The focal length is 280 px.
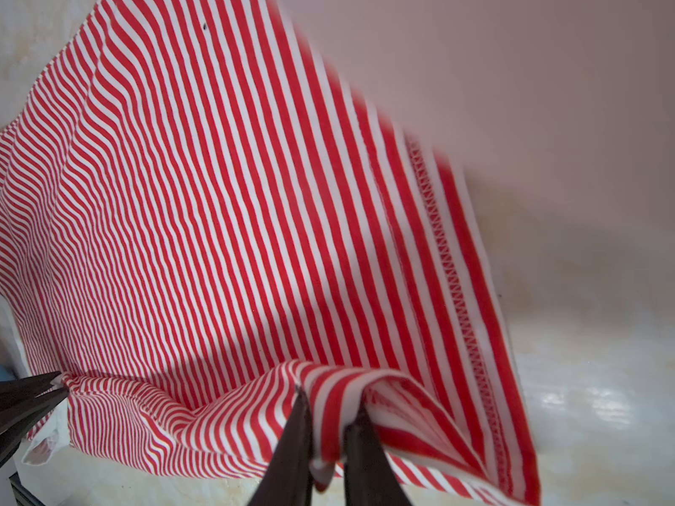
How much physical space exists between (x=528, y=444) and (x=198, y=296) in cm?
18.8

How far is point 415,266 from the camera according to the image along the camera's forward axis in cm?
12.3

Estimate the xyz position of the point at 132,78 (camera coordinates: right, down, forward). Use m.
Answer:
(-0.132, -0.104, 0.175)

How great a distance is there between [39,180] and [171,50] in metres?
0.225

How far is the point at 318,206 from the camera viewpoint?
137 millimetres

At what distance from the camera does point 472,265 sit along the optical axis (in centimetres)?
11.4

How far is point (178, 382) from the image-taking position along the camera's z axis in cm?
21.7

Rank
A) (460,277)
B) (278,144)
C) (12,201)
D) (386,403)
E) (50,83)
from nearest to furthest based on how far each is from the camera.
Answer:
(386,403) < (460,277) < (278,144) < (50,83) < (12,201)

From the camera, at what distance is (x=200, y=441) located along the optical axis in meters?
0.187

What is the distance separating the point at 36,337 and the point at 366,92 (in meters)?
0.476

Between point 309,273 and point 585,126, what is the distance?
0.119 meters

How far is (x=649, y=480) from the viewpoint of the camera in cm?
10.3

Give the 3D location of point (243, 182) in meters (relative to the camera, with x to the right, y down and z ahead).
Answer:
(-0.052, -0.036, 0.153)

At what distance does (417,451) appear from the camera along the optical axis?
96 mm

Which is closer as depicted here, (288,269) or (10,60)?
(288,269)

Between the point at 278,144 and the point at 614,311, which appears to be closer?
the point at 614,311

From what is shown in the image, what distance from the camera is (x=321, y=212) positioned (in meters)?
0.138

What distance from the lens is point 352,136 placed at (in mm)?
124

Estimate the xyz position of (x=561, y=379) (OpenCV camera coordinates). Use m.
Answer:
(0.083, 0.044, 0.109)

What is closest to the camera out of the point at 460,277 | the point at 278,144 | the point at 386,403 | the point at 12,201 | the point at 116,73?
the point at 386,403

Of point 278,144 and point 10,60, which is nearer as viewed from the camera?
point 278,144

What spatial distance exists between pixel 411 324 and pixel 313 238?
0.059 meters

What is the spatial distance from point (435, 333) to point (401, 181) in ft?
0.204
